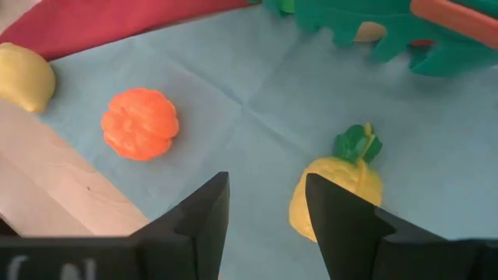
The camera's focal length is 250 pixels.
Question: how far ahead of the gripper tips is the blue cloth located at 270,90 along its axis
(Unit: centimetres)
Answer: 9.4

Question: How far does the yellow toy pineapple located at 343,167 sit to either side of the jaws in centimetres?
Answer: right 4.3

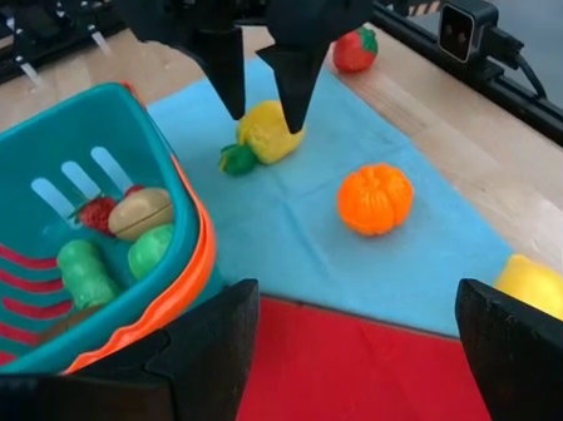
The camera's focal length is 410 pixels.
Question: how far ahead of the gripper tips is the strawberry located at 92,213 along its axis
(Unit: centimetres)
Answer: 22.2

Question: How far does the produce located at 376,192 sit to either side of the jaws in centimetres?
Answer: right 2.5

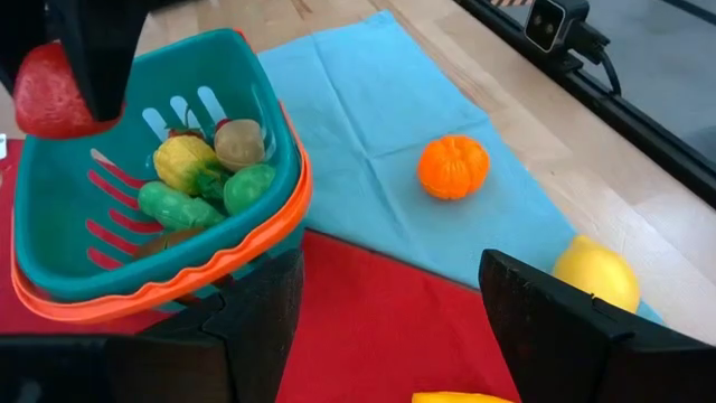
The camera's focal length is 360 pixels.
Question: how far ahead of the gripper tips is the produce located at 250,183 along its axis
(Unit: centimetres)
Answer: 15.5

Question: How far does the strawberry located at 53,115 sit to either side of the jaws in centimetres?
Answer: left 15.1

